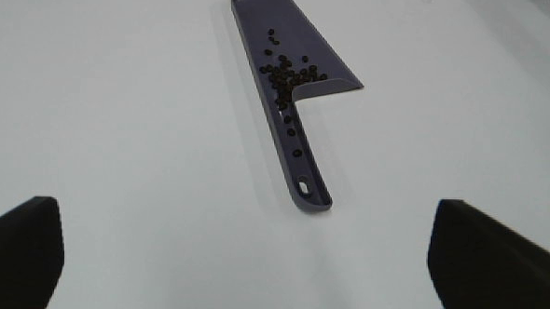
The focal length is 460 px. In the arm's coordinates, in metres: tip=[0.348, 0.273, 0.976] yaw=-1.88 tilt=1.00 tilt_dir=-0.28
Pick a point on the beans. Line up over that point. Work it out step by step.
Beans: at (288, 76)
Going straight down, the gripper lands: below the image
Offset right in the image: about 0.039 m
Offset up in the image: about 0.278 m
Image right, in the arm's axes = (cos(yaw), sin(yaw)) = (cos(-1.88), sin(-1.88)) = (-0.304, -0.953)
Image up, in the arm's axes = (-sin(yaw), cos(yaw)) = (0.953, -0.304)
Move = offset right * image right + offset up * image up = 0.039 * (-0.304, -0.953) + 0.278 * (0.953, -0.304) = (0.253, -0.122) m
New position = tip + move = (0.348, 0.273) + (0.253, -0.122) = (0.601, 0.151) m
Distance to move = sqrt(0.253^2 + (-0.122)^2) = 0.281 m
Lined up before the move (within 0.02 m)? 0.281 >= 0.02, so no
